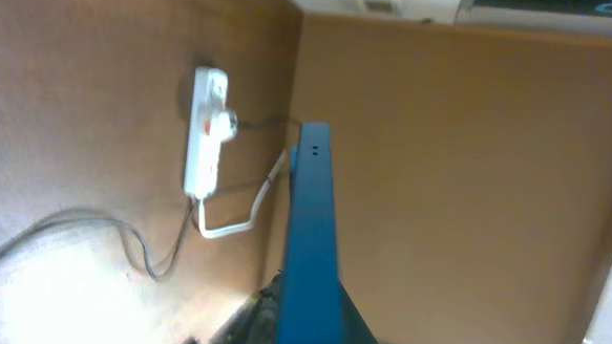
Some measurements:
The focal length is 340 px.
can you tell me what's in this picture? a tall blue object stands up in the middle, with a white power strip and some cables on a brown surface to the left and a big plain tan area to the right.
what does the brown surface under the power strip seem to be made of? it looks like wood, or something with a wood finish.
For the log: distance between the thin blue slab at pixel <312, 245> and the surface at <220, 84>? 20.2 inches
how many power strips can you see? just one
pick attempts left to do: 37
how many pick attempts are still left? there are 37 pick attempts left.
